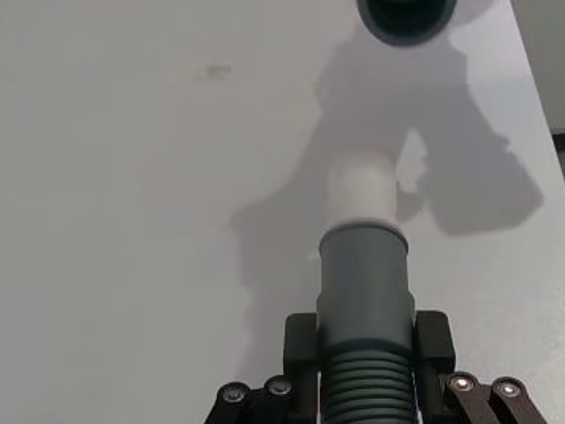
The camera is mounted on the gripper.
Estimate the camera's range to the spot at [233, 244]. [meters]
around 0.311 meters
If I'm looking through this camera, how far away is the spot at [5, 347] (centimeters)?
around 28.5 centimeters
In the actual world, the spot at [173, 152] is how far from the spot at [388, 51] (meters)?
around 0.150 meters
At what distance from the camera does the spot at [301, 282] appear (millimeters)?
around 292 millimeters
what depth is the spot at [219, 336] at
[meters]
around 0.278 meters
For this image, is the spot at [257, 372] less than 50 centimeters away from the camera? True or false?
true
